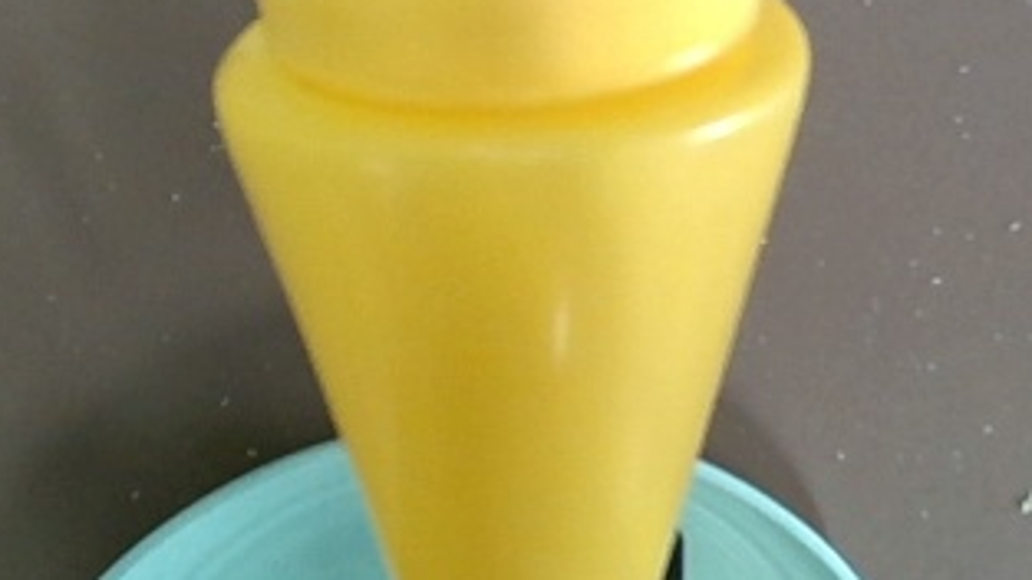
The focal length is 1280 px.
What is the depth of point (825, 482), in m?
0.29
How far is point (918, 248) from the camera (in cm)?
28.1
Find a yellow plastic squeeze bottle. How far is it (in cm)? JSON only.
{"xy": [516, 87], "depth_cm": 8.1}
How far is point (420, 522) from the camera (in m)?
0.09
